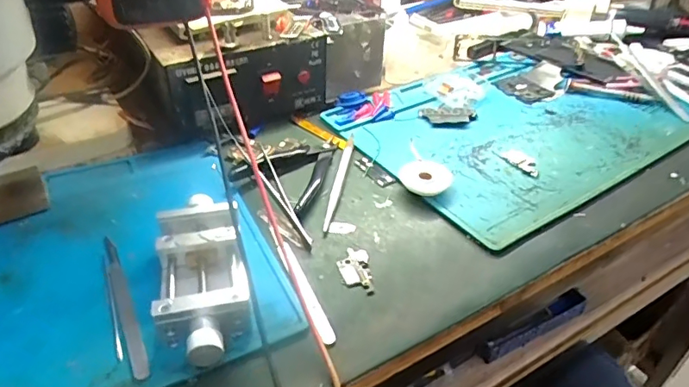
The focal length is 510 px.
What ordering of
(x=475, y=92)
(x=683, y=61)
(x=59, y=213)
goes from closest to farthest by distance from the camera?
(x=59, y=213), (x=475, y=92), (x=683, y=61)

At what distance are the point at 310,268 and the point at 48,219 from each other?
0.213 m

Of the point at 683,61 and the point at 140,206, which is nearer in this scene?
the point at 140,206

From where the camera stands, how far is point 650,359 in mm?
1070

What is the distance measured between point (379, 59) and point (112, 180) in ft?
1.035

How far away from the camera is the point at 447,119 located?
0.534m

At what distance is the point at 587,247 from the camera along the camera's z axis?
1.286ft

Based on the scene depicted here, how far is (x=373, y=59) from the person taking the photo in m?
0.577

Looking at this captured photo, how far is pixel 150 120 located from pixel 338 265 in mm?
274

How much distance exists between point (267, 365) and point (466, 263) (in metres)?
0.164

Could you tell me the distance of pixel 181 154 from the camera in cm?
47.9

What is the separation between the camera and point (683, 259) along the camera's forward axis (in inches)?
23.57

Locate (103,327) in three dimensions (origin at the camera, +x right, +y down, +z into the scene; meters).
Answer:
(-0.152, 0.084, 0.319)

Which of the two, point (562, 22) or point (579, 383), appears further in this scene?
point (562, 22)

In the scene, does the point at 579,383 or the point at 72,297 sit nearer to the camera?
the point at 72,297

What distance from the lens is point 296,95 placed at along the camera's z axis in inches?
20.54

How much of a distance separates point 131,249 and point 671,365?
1101 mm

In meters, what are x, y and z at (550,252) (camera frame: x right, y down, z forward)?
(0.157, 0.045, 0.388)

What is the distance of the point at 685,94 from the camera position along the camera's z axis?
0.589m

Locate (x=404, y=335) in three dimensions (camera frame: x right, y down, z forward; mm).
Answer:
(39, 91, 327)

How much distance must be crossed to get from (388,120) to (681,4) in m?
0.550

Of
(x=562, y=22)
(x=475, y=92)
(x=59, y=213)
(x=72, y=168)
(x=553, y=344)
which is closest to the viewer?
(x=59, y=213)

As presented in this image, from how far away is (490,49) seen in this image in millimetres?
688
